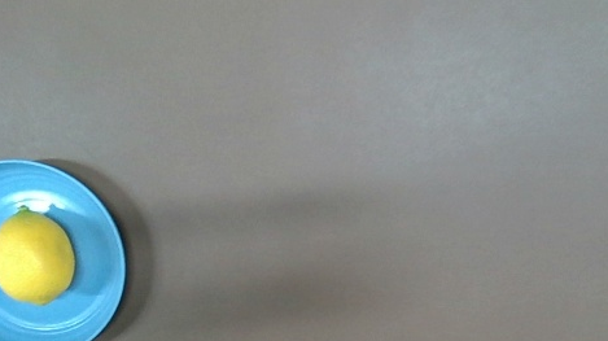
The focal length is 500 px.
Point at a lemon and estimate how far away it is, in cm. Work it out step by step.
Location: (33, 258)
Edge pixels: (13, 298), (52, 221)
Size in pixels = sqrt((52 - 13)^2 + (298 - 221)^2) = 86 px
True size: about 7.6 cm
Depth = focal length * true size / size in pixels = 500 * 7.6 / 86 = 44.2 cm
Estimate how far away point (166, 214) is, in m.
0.497
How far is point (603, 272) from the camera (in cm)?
49.4
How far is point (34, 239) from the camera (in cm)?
45.0
